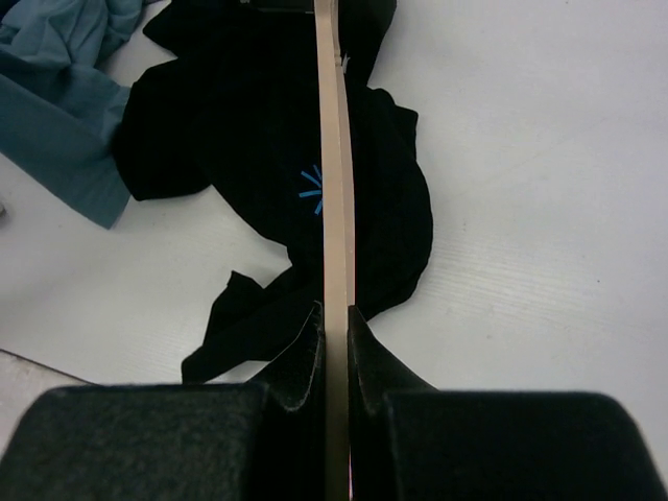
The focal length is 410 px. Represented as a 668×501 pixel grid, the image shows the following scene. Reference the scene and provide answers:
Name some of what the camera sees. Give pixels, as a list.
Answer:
- hanger [334, 188]

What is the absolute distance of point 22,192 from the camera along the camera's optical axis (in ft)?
1.596

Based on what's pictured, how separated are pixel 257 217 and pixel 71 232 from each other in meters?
0.245

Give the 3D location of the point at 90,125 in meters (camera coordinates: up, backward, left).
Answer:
(0.132, -0.409, 0.254)

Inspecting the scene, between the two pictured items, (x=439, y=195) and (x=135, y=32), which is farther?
(x=135, y=32)

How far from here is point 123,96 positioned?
44.2cm

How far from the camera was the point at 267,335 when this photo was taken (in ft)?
1.154

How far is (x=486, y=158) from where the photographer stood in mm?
381

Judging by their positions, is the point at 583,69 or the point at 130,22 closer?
the point at 583,69

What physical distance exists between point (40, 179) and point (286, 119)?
9.07 inches

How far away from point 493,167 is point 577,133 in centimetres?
8.0

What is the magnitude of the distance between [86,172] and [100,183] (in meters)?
0.018

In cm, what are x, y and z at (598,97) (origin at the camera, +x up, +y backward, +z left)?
(14.6, -37.1, -23.4)

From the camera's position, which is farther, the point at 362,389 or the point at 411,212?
the point at 411,212

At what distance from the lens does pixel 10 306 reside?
0.457m

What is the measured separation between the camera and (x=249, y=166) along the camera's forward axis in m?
0.379

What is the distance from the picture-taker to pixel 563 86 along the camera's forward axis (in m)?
0.379

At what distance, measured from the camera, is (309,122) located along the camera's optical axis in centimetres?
38.9
